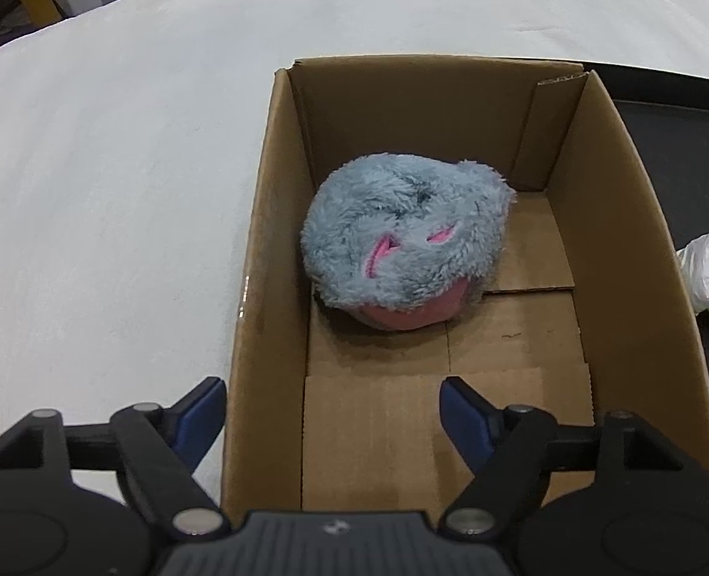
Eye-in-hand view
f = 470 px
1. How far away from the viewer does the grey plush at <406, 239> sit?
189 millimetres.
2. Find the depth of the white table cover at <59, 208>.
313 millimetres.
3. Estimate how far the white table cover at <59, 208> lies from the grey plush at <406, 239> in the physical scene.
287 millimetres.
